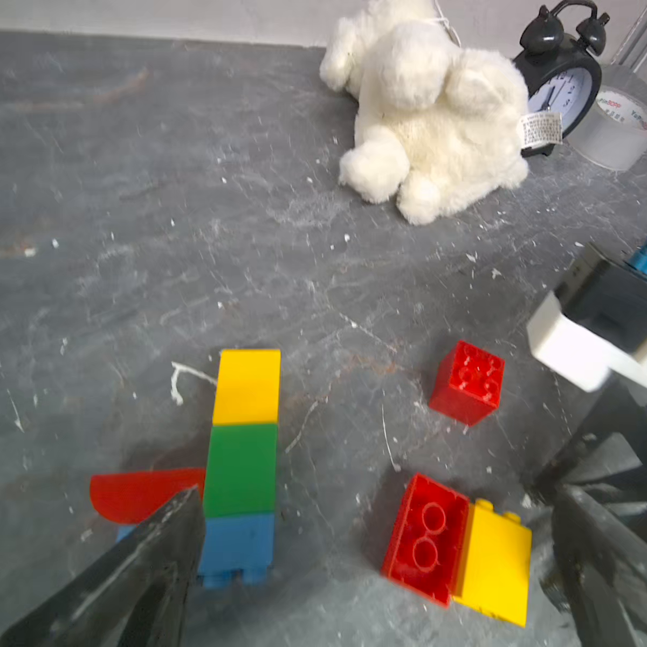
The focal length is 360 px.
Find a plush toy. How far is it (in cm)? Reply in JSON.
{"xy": [440, 97], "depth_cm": 26.9}
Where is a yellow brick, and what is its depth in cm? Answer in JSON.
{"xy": [491, 587], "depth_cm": 17.1}
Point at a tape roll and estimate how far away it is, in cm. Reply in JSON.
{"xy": [617, 131], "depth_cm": 42.0}
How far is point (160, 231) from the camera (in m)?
0.27
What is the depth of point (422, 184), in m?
0.31
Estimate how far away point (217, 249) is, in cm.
27.0
